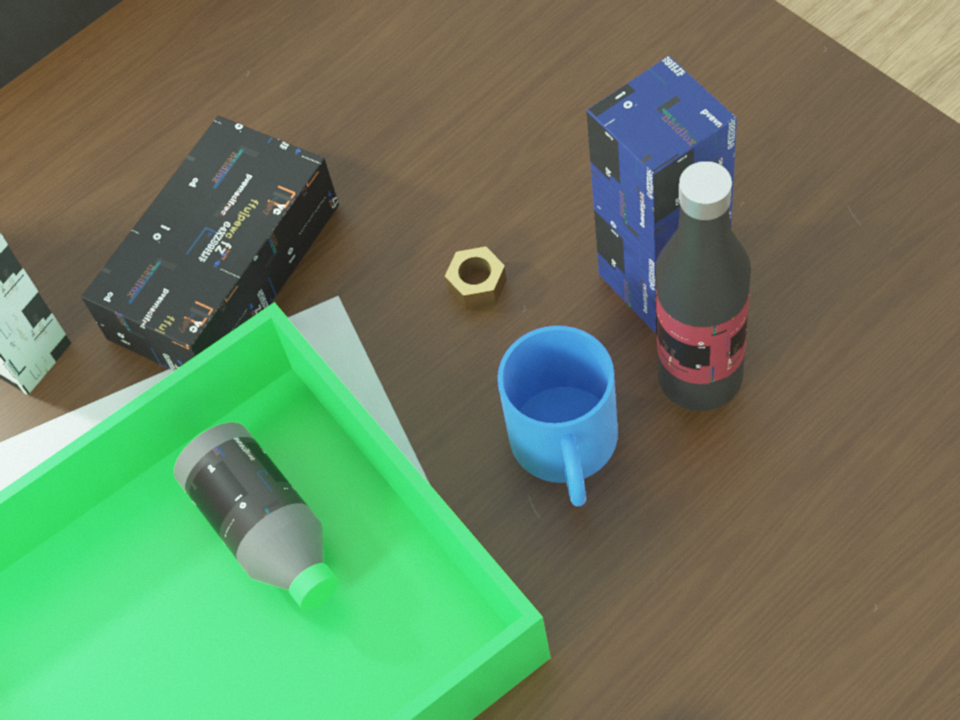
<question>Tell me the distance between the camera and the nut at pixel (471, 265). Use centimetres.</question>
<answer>Its depth is about 119.7 centimetres.</answer>
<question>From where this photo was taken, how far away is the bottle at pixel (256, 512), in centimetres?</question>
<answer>Looks like 105.5 centimetres.</answer>
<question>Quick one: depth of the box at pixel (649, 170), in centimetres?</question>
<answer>It's roughly 99.5 centimetres from the lens.</answer>
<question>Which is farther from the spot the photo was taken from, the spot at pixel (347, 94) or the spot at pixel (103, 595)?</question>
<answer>My answer is the spot at pixel (347, 94).</answer>
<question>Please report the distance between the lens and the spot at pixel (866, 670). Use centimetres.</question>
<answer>Maybe 102.4 centimetres.</answer>
